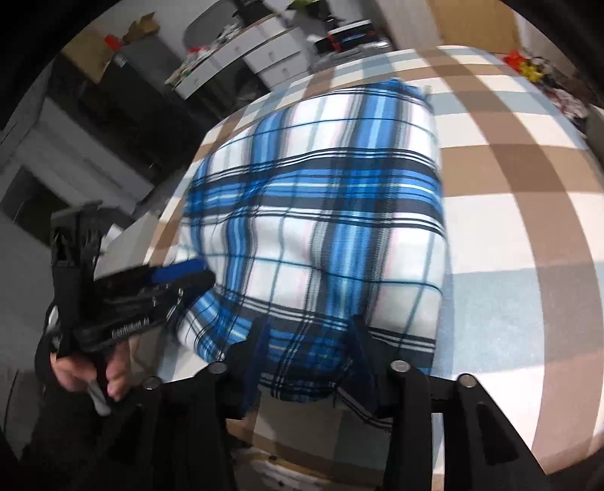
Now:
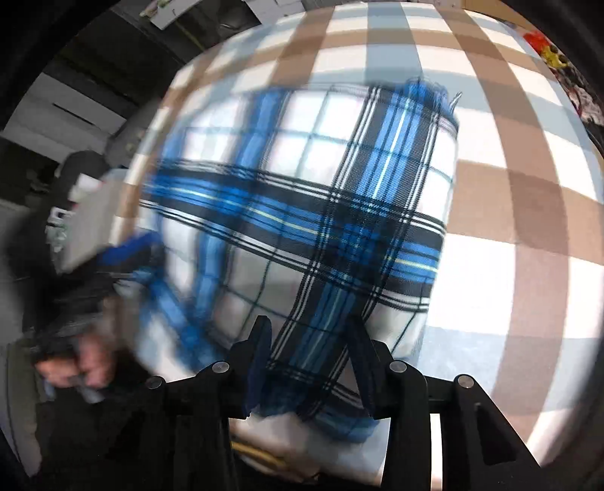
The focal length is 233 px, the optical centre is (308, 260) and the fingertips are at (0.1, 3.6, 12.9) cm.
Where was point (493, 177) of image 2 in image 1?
[476, 152]
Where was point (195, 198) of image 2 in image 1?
[222, 200]
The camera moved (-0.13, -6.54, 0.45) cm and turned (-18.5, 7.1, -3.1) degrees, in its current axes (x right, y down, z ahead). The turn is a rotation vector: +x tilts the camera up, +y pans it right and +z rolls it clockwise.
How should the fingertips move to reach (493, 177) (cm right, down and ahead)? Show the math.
In image 1: (476, 152)
Lens distortion: too large to triangulate
Depth by eye: about 11.5 cm
Right of the camera: about 12.7 cm
Down from the camera: about -5.8 cm
From the fingertips = (right, down, depth) - fingertips = (12.7, -5.8, 11.5) - (0.1, 3.6, 12.9) = (12.6, -9.4, -1.4) cm
Is that point where the fingertips would close? no
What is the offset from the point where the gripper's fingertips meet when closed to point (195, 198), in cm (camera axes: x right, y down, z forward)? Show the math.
In image 1: (222, 200)
Lens distortion: significant, but it mostly cancels in the depth
With the camera's turn undone = (222, 200) rotated by (18.5, -7.1, 3.1) degrees = (176, 95)
Disparity in y = 95 - 198 = -103 px
Pixels from centre = 95 - 260 = -165 px
Depth = (focal length * move down - pixels from centre * move ahead) / disparity = (233 * (-6.54) - (-165) * 0.45) / (-103) = (-1523.82 - (-74.25)) / (-103) = -1449.57 / (-103) = 14.1 cm
Right of the camera: about -7.7 cm
Down from the camera: about -4.3 cm
From the fingertips = (right, down, depth) - fingertips = (-7.7, -4.3, 14.1) - (0.1, 3.6, 12.9) = (-7.8, -7.9, 1.2) cm
Is that point where the fingertips would close? no
